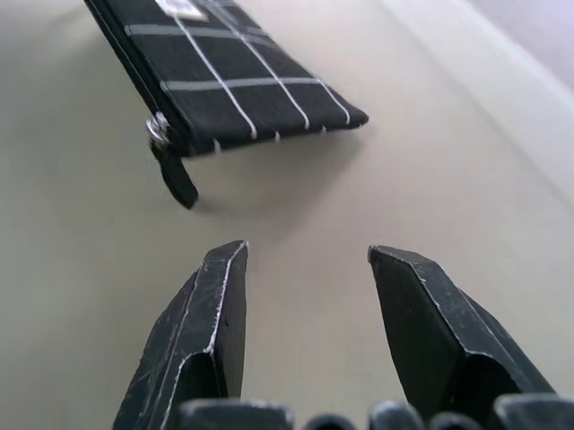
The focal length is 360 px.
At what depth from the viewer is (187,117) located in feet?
0.439

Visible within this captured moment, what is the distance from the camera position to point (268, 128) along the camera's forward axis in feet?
0.521

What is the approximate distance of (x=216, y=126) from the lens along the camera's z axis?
5.48 inches

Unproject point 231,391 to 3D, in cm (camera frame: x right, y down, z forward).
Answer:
(-0.9, 3.2, 6.4)

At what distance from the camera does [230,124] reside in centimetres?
14.6

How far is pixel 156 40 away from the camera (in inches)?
6.18

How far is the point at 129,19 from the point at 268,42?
8.6 cm

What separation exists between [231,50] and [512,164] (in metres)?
0.170

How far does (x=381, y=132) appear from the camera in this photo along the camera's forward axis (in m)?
0.213

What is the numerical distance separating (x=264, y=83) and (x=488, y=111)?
14.0 centimetres

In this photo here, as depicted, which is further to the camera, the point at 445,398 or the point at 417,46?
the point at 417,46

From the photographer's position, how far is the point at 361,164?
0.673 ft

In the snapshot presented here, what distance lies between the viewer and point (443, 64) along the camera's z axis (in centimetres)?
23.0

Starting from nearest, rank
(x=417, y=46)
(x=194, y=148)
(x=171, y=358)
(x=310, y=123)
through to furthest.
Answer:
(x=171, y=358)
(x=194, y=148)
(x=310, y=123)
(x=417, y=46)

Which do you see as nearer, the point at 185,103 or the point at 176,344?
the point at 176,344

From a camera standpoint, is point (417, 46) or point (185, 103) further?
point (417, 46)

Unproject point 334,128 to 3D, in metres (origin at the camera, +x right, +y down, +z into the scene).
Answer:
(0.028, -0.047, 0.192)

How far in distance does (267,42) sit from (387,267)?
18.0cm

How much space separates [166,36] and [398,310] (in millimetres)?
157

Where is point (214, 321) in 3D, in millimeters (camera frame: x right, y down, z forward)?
(-12, 18, 61)

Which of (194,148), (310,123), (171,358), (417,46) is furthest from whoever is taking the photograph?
(417,46)

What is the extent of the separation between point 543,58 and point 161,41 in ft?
0.768

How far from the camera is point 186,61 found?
0.159 meters
